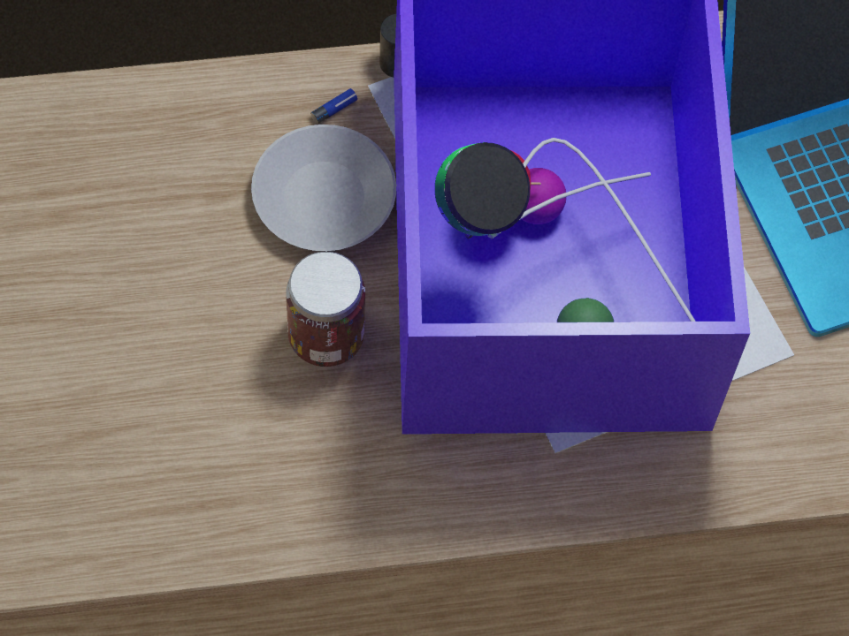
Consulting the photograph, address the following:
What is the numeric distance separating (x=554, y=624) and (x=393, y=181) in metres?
0.975

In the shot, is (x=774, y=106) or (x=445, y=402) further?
(x=774, y=106)

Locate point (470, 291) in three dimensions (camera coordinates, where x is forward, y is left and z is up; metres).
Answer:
(2.193, -0.046, 0.027)

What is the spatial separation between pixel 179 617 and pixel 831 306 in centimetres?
115.7

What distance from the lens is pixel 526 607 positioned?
9.871 feet

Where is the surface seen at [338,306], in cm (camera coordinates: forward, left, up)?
(206.2, 8.0, 1.1)

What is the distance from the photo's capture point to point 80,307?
217.6 cm

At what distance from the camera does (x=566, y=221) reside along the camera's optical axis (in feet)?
7.320

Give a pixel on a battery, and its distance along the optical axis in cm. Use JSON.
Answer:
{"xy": [333, 106], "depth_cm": 227.1}

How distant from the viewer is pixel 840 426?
2149 mm

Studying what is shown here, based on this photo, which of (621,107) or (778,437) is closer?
(778,437)

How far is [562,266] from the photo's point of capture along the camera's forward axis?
220.9 cm

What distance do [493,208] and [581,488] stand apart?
288 mm

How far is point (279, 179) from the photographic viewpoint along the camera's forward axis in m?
2.238

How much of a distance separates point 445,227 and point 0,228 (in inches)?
17.50

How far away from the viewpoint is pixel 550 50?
2.237m

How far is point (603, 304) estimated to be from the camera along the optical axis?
214.5 centimetres
